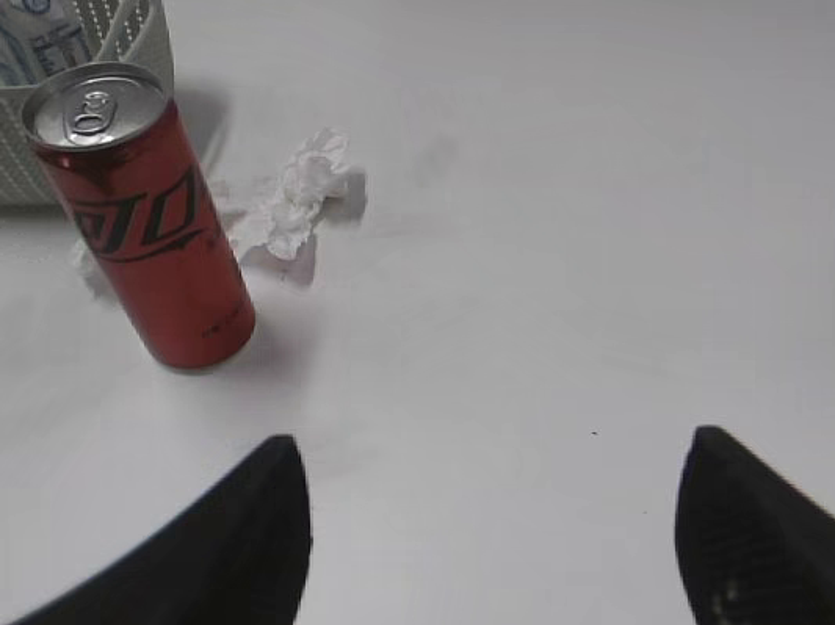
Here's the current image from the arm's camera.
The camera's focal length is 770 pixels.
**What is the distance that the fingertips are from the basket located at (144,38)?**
~15.9 inches.

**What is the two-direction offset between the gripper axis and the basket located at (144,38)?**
7.3 inches to the left and 1.8 inches up.

